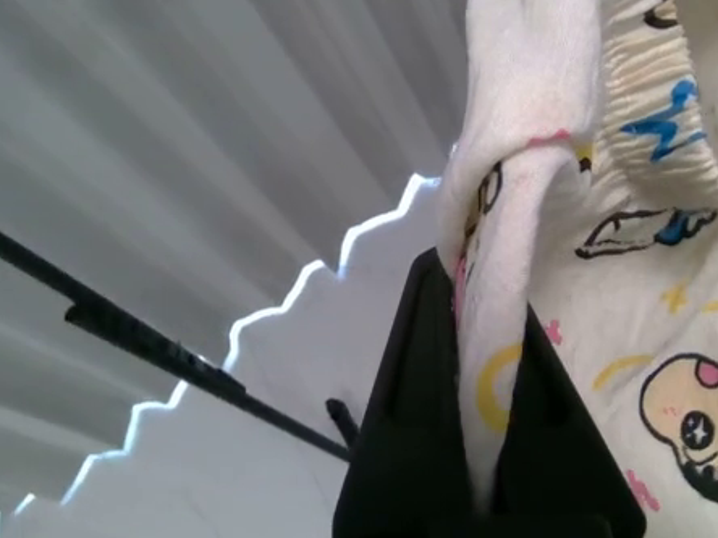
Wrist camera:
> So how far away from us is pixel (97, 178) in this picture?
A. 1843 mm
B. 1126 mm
B. 1126 mm
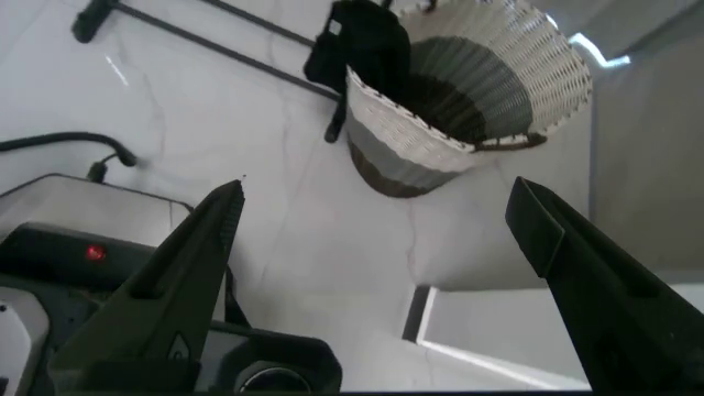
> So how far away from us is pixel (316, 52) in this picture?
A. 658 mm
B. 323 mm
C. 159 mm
A. 658 mm
